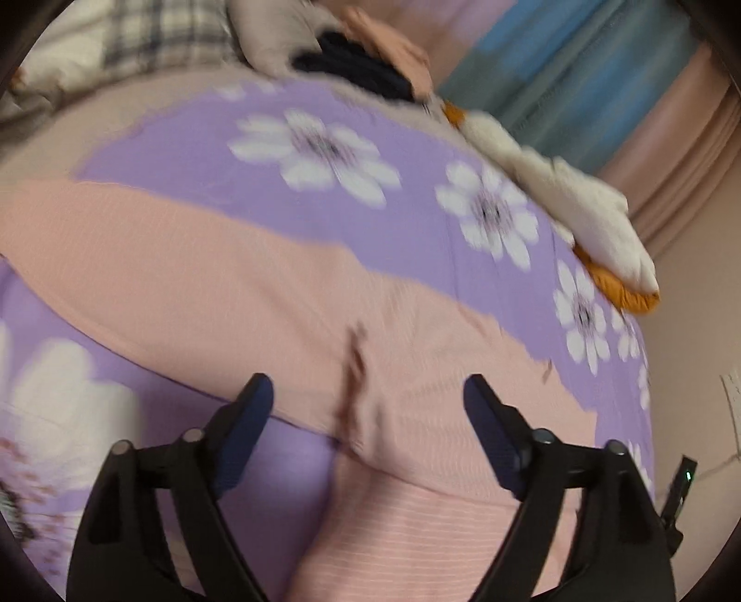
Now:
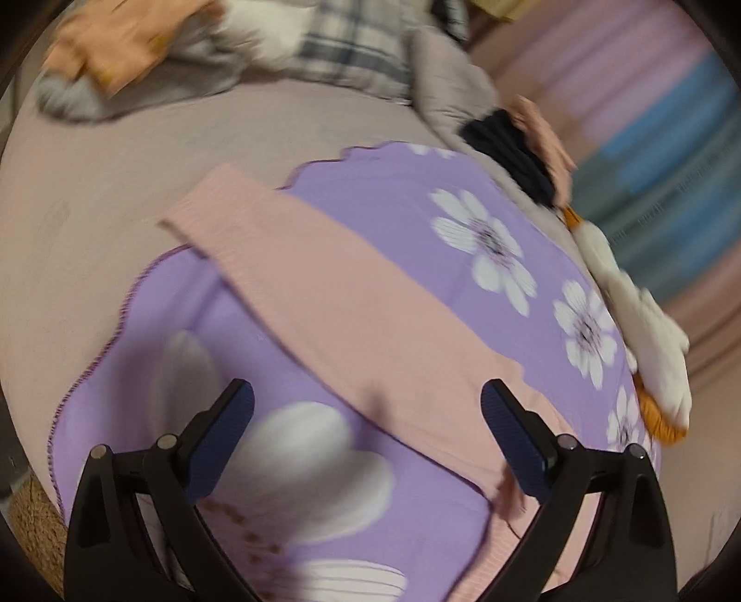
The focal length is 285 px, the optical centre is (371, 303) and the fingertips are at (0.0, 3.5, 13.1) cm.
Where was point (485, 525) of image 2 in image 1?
[326, 470]
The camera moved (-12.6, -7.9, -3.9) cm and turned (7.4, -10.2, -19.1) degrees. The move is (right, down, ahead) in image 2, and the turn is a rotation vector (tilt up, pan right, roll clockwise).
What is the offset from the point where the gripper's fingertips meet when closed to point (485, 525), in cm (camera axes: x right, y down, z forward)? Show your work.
In image 1: (326, 470)
Lens distortion: too large to triangulate
Depth ~ 16.5 cm
Right of the camera ~ 9.3 cm
Down from the camera ~ 18.1 cm
Offset = (right, down, depth) - fingertips = (9.3, 18.1, 16.5) - (0.0, 3.5, 13.1) = (9.3, 14.6, 3.4) cm
Would closing now pinch that exact spot? no
